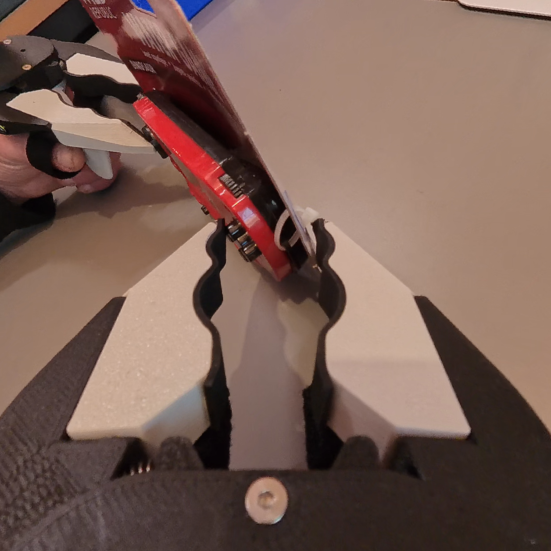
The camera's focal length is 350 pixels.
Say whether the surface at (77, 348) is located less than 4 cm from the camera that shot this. No.
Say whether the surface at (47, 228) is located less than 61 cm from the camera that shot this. Yes.
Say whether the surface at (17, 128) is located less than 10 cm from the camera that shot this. No.
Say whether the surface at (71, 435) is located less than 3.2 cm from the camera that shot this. No.
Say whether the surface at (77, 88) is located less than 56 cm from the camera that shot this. Yes.
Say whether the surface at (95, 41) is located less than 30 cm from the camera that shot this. No.
